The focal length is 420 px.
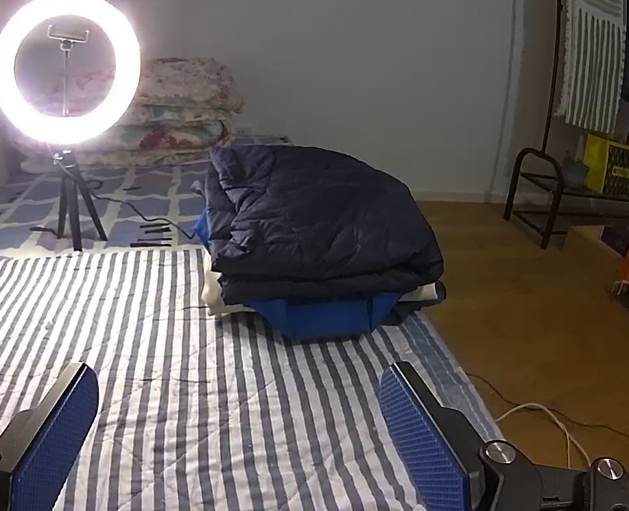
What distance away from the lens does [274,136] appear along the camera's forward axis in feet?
5.336

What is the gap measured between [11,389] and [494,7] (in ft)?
6.888

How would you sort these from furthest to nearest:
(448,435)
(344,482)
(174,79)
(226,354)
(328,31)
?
(328,31) > (174,79) > (226,354) > (344,482) > (448,435)

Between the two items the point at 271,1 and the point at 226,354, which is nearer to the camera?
the point at 226,354

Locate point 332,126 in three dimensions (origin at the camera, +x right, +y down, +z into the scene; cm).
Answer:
(8.6, -53.8, 169.9)

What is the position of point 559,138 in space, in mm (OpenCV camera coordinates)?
(1332, -597, 1895)

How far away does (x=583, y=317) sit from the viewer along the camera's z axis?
1.307 meters

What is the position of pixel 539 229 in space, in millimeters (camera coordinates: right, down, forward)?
(1084, -118, 1789)

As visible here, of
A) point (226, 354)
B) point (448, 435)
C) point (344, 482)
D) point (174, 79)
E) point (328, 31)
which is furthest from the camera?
point (328, 31)

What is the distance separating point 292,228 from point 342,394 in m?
0.182

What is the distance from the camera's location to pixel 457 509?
0.071 metres

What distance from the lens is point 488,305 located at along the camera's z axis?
130.8cm

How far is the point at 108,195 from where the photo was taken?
93.2 cm

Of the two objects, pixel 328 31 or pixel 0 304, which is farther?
pixel 328 31

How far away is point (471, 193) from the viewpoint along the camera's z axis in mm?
2049

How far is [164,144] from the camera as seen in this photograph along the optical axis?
3.743 feet

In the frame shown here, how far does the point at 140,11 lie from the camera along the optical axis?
1266mm

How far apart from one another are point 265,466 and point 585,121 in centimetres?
205.6

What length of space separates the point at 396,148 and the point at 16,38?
5.250 feet

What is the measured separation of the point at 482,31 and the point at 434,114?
467 millimetres

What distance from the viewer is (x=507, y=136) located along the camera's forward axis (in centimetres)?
190.3

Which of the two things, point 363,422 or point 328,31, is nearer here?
point 363,422

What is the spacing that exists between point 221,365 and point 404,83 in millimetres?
1587
